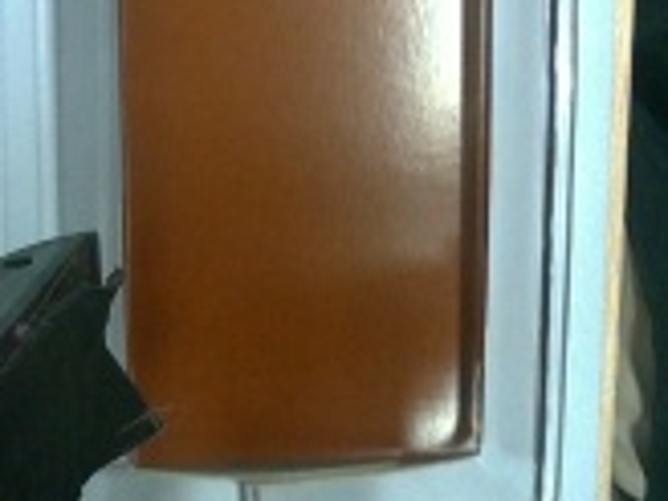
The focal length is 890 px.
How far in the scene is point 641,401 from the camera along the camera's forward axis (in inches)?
10.77

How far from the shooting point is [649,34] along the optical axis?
0.27 m

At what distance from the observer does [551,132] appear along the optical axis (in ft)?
0.60

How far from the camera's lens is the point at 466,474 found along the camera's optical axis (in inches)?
7.38

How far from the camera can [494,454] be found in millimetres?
188

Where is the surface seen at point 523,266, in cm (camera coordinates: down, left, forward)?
(0.3, -3.9, 18.5)

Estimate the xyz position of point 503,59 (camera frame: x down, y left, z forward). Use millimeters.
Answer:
(-39, -34, 181)

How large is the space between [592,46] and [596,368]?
0.221 feet

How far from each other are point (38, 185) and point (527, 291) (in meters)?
0.10

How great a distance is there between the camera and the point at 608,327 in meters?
0.19

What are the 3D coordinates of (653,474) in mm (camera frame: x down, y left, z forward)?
(70, -100, 276)

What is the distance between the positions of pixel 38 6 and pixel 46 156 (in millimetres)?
29

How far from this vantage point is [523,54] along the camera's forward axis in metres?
0.18

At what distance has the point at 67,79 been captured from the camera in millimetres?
171

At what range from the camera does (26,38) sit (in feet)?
0.56
